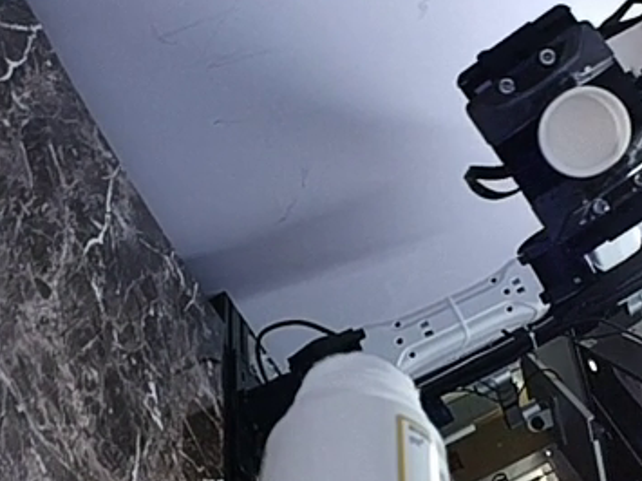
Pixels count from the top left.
more remote of pixel (613, 320) and pixel (335, 47):
Pixel (613, 320)
greater camera distance (pixel (208, 367), pixel (433, 241)):
Pixel (433, 241)
pixel (216, 246) camera depth:
0.80 metres
pixel (425, 474) observed depth:
0.09 metres
pixel (154, 295) camera depth:
0.58 metres
straight-line distance pixel (433, 241) to pixel (216, 246):
0.29 metres
dist pixel (154, 295) to pixel (425, 474):
0.52 metres
